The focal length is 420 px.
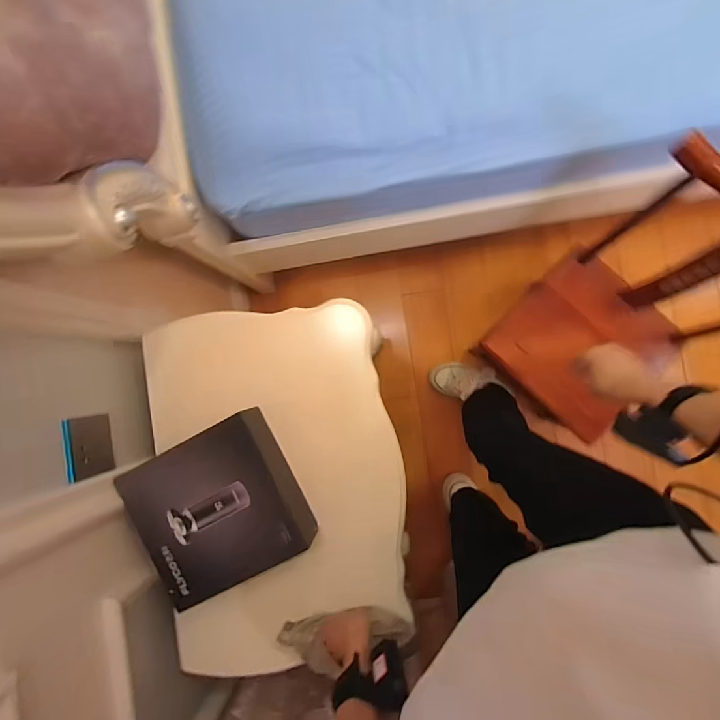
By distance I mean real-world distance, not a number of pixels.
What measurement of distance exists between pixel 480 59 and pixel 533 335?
1.872 feet

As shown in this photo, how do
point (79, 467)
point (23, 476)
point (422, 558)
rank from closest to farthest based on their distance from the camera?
point (79, 467) → point (23, 476) → point (422, 558)

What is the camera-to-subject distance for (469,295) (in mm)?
1308

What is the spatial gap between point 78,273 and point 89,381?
202mm

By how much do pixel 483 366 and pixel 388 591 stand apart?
741 mm

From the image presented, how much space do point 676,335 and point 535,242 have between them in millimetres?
470

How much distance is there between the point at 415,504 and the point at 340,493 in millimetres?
689

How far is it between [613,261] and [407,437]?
80.5 cm

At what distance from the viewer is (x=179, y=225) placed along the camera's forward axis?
704 mm

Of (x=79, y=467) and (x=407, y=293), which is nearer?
(x=79, y=467)

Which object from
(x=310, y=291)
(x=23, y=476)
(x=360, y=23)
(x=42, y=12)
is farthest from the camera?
(x=310, y=291)

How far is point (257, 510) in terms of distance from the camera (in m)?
0.610

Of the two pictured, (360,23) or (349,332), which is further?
(360,23)

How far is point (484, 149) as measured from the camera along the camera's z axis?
77.6 centimetres

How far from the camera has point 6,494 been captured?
640mm

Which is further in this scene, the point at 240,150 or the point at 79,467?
the point at 240,150

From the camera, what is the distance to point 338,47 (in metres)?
0.752

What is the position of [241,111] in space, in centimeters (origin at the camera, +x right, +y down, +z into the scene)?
(-21.9, -45.9, 78.1)

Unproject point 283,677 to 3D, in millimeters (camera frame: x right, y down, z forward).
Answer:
(-148, 611, 812)

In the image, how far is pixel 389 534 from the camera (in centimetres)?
64.3

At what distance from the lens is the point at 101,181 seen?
51.2 centimetres

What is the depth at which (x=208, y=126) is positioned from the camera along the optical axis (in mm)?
785

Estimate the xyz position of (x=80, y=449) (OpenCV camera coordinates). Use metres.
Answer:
(-0.387, 0.123, 0.584)
